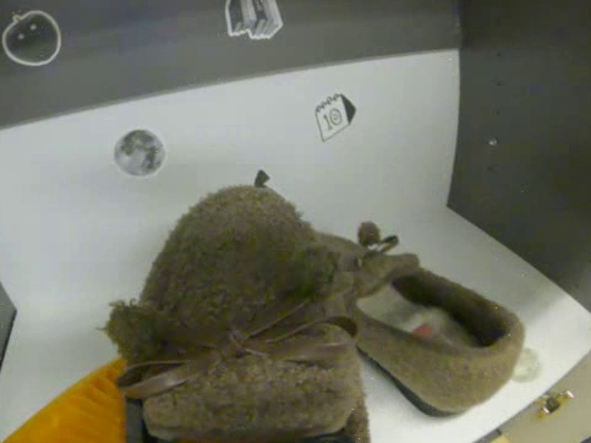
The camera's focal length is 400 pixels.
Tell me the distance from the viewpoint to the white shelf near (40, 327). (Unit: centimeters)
Around 31.3 cm.
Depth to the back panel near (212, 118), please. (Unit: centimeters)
Around 30.5 cm.
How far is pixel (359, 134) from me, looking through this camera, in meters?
Around 0.377 m.
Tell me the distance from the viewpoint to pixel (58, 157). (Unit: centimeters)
Around 26.5 cm.
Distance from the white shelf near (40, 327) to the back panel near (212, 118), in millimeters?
Around 282 mm.
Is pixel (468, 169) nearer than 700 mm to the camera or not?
Yes.
